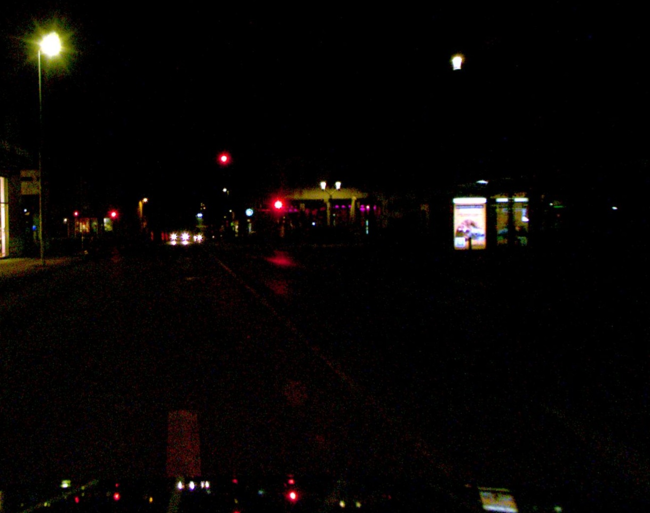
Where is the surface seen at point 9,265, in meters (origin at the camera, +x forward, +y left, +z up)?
(15.83, 11.86, -0.43)

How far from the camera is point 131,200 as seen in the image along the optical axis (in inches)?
2124

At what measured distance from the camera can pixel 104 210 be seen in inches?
1888

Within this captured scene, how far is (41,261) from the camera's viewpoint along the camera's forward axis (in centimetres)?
1821

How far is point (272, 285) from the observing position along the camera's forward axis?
12.9m

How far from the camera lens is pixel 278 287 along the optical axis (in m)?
12.5

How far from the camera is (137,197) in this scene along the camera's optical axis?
194 ft

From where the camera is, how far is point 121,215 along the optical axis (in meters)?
48.1

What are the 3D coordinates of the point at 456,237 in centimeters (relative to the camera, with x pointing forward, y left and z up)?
(1985, -427, 72)

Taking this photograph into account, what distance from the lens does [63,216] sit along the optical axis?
46.8 metres

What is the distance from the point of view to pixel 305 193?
39467mm
